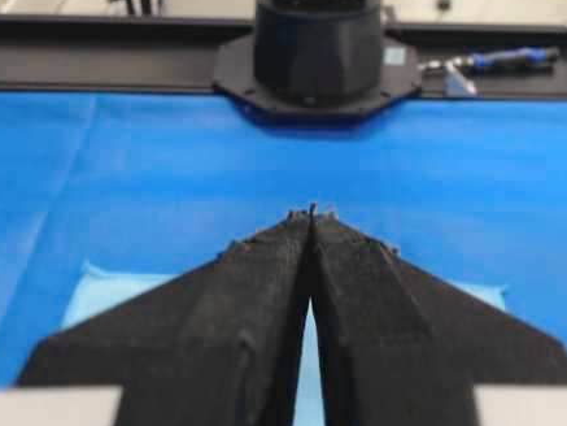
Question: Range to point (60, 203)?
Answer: 67.7 centimeters

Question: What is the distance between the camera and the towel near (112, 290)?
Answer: 58.0 centimeters

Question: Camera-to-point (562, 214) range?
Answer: 65.8 centimeters

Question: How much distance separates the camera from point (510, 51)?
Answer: 94.5 centimeters

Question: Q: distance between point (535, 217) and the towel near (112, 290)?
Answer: 33.3 centimeters

